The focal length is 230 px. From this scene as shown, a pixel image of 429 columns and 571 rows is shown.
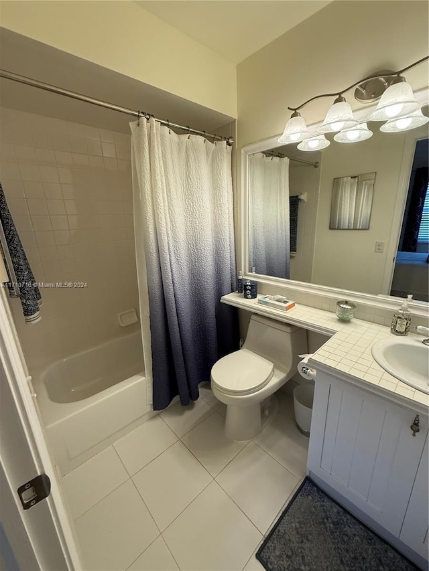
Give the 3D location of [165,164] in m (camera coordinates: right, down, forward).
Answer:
(-0.30, -0.74, 1.43)

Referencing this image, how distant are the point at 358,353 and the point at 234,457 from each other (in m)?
0.99

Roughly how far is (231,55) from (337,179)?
105 centimetres

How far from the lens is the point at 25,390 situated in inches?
20.6

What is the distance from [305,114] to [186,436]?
214cm

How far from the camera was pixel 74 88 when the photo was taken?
1289 millimetres

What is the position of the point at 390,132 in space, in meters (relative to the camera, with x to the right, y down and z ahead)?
(0.87, -0.76, 1.16)

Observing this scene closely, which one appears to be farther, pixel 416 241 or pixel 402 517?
pixel 416 241

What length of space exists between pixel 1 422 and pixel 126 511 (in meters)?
1.19

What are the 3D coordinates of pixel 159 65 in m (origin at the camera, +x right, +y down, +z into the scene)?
(-0.30, -1.18, 1.25)

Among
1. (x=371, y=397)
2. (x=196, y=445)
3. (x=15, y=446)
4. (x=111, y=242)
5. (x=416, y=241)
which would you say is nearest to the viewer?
(x=15, y=446)

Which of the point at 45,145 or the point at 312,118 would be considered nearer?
the point at 312,118

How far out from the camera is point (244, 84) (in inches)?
62.1

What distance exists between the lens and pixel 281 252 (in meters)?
1.79

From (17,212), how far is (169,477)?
196 centimetres

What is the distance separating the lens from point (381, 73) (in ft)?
3.48

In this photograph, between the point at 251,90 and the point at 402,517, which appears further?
the point at 251,90

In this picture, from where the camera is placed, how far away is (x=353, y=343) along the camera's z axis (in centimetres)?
110

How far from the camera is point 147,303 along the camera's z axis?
1.53m

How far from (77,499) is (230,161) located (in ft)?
7.56

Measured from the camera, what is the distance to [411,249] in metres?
1.23

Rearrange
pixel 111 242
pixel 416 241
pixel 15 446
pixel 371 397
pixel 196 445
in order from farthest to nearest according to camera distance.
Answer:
pixel 111 242 > pixel 196 445 > pixel 416 241 > pixel 371 397 > pixel 15 446

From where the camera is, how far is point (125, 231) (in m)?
2.13
